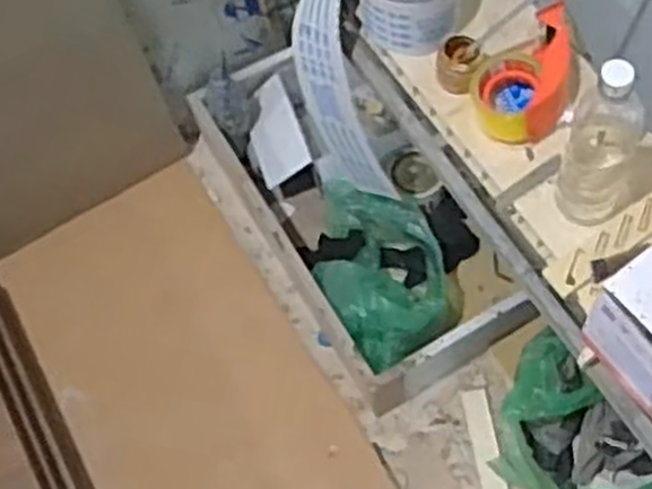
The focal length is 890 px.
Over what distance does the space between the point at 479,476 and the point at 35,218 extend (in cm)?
90.6

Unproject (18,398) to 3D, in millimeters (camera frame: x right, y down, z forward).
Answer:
(-454, 233, 1439)

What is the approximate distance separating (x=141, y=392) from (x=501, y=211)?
1.076m

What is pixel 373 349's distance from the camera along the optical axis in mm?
1363

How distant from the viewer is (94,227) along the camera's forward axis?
1.770 m

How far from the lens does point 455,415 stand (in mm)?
1439

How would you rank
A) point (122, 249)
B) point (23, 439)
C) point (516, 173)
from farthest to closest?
point (122, 249) > point (23, 439) > point (516, 173)

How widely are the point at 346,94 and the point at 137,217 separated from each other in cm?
70.5

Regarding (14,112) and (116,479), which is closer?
(116,479)

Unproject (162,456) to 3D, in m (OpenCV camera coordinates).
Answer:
(-0.251, 0.336, 1.461)

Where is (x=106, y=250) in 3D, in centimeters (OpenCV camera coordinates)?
(-40.8, 1.2, 180.1)

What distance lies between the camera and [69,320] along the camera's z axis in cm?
180.4

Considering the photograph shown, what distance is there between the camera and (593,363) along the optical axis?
3.144ft

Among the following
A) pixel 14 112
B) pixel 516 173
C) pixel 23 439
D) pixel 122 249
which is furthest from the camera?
pixel 122 249

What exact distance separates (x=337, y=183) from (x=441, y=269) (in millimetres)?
225

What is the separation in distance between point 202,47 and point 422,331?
0.616m

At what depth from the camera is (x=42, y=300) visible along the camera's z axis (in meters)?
1.761

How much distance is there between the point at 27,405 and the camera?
4.736 feet

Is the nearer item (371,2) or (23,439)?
(371,2)

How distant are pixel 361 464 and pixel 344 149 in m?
0.497

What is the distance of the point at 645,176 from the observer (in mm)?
1025

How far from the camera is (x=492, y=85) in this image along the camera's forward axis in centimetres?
106.2
